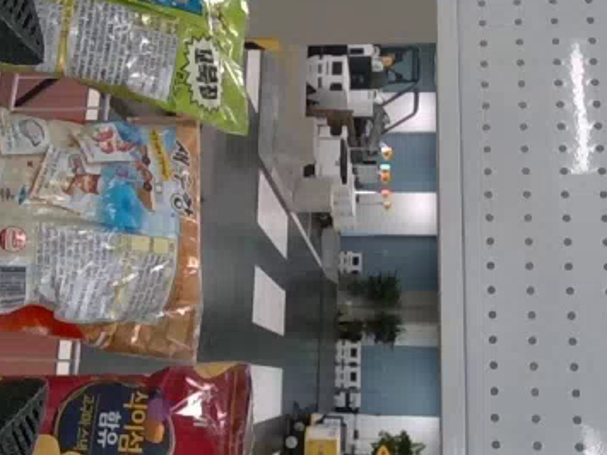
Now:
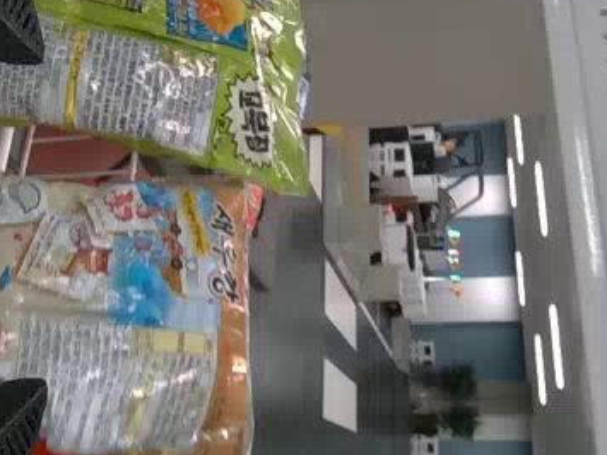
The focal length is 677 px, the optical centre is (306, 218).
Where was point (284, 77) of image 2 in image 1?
[231, 35]
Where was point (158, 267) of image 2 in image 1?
[133, 189]
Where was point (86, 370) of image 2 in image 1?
[84, 263]
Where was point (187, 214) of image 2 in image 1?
[154, 148]
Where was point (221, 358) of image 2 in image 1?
[180, 257]
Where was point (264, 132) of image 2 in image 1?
[214, 83]
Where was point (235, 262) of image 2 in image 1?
[190, 186]
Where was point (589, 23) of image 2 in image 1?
[469, 11]
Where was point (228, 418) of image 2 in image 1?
[184, 300]
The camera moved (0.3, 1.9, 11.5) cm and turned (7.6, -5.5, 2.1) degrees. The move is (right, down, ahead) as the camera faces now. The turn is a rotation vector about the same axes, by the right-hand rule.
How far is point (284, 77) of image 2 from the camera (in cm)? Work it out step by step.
Same point in image 1: (231, 35)
Lens distortion: small
Corrected for the turn = (231, 35) rotated by (-7.6, 5.5, -2.1) degrees = (293, 131)
Disparity in y = 131 - 77 = 54 px
Pixels from centre = 131 - 218 = -87 px
Depth = (focal length * move down - pixels from centre * move ahead) / disparity = (677 * 1.9 - (-87) * 11.5) / 54 = (1286.3 - (-1000.5)) / 54 = 2286.8 / 54 = 42.3 cm
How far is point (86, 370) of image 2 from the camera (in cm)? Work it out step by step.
Same point in image 1: (84, 263)
Lens distortion: small
Corrected for the turn = (84, 263) rotated by (-7.6, 5.5, -2.1) degrees = (154, 359)
Disparity in x = 154 - 86 = 68 px
Pixels from centre = 154 - 306 = -152 px
Depth = (focal length * move right - pixels from centre * move ahead) / disparity = (677 * 0.3 - (-152) * 11.5) / 68 = (203.1 - (-1748)) / 68 = 1951.1 / 68 = 28.7 cm
